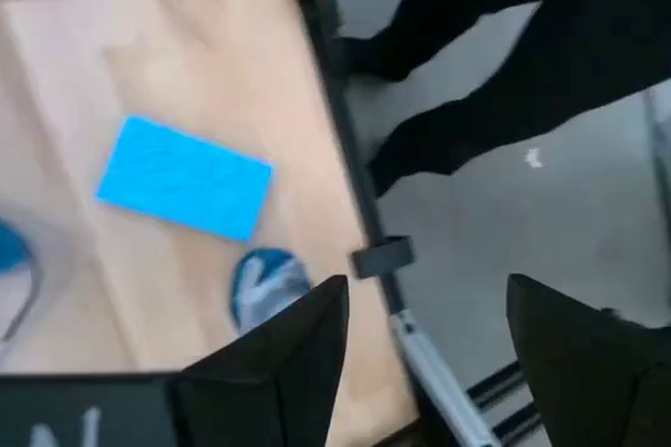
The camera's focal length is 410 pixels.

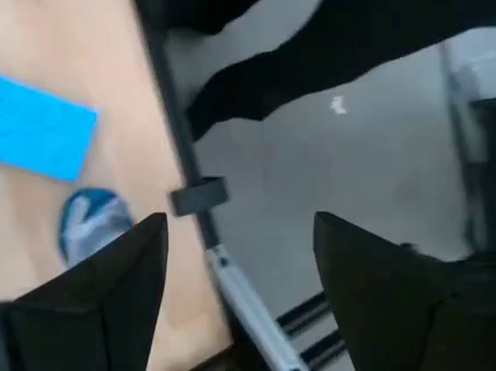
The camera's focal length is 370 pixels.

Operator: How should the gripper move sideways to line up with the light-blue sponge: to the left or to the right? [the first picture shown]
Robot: Left
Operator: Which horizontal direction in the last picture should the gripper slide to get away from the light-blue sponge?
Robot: Right
